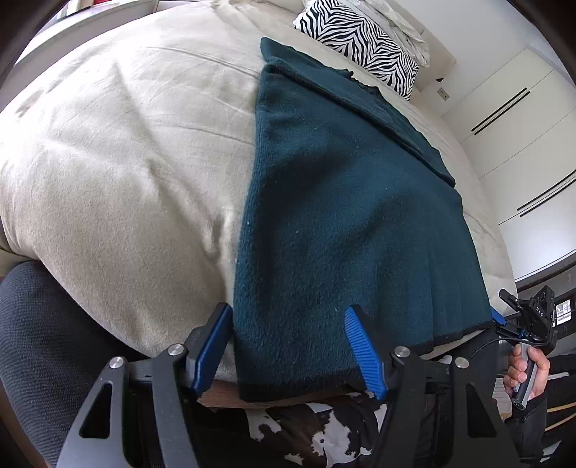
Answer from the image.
* **farther from viewpoint the point at (220, 240) vs the point at (273, 118):** the point at (273, 118)
* **farther one between the point at (435, 269) and the point at (261, 247):** the point at (435, 269)
* **depth of the point at (166, 312):** 88 mm
